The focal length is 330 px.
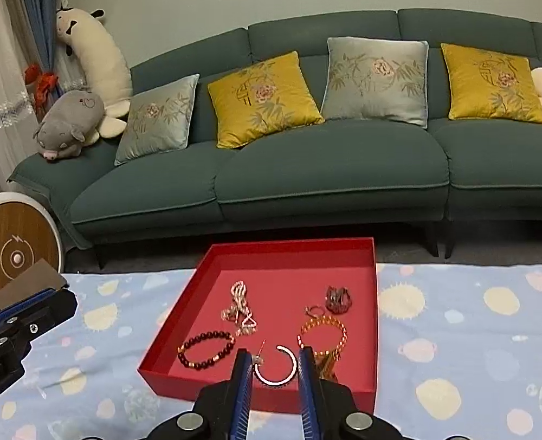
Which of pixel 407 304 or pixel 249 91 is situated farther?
pixel 249 91

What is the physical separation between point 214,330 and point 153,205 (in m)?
0.80

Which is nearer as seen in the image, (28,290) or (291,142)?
(28,290)

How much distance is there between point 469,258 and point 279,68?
41.35 inches

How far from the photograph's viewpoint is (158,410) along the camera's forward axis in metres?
0.30

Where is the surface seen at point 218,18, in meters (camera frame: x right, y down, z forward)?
(-0.271, -1.082, 1.522)

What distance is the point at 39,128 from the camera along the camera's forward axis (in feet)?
3.85

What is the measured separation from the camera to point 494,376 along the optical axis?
0.26 metres

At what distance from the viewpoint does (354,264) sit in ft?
1.51

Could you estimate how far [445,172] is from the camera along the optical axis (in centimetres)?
84.8

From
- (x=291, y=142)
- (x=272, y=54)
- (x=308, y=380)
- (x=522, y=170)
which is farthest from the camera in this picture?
(x=272, y=54)

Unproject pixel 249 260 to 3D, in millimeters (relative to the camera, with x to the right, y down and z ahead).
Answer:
(-33, 60, 499)

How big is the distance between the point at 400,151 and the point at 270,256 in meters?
0.63

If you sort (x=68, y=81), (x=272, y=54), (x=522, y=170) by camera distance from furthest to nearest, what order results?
(x=68, y=81)
(x=272, y=54)
(x=522, y=170)

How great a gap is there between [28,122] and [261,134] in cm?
126.0

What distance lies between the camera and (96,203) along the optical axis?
3.926ft

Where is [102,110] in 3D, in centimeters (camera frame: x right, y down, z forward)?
(-82.6, -57.2, 144.8)

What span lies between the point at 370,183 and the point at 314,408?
0.88 metres

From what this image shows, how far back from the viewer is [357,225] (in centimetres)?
130.7

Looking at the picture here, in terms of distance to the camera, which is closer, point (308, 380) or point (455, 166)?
point (308, 380)

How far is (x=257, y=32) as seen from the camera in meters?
1.46

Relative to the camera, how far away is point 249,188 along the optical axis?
1008 mm

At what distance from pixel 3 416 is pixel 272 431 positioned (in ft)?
1.33
